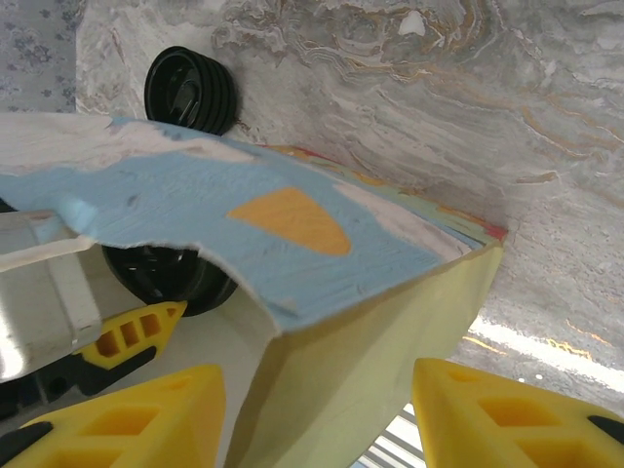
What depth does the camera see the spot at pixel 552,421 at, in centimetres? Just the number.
6.3

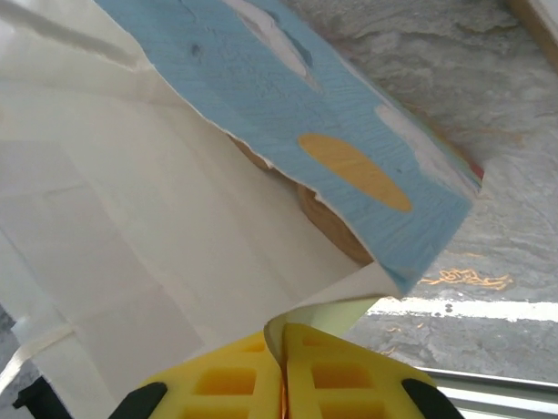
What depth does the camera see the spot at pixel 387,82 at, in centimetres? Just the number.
30.0

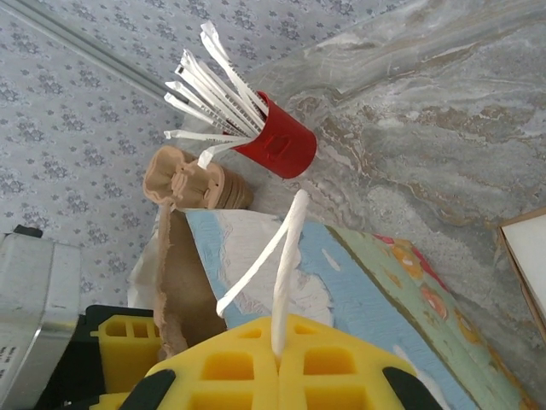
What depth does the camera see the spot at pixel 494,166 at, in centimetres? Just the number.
35.1

